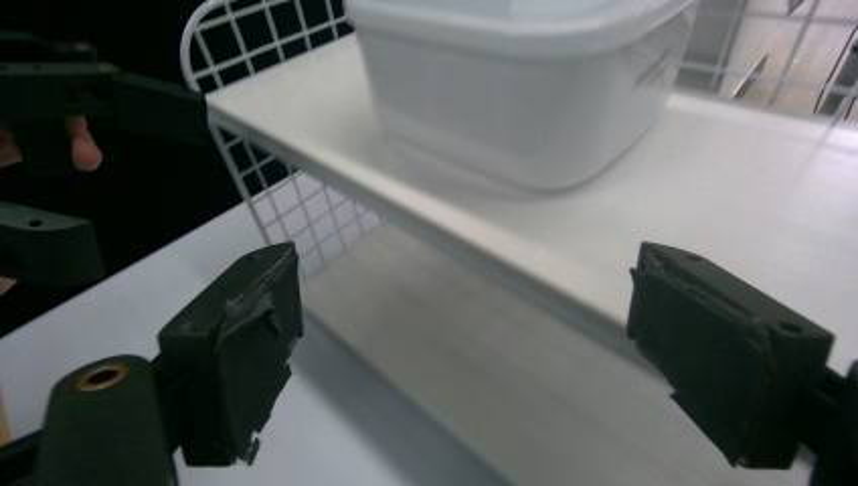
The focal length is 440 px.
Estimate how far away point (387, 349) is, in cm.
34.9
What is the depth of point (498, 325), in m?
0.35
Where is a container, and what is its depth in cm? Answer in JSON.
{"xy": [523, 86], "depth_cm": 14.0}
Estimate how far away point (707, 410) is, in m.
0.07
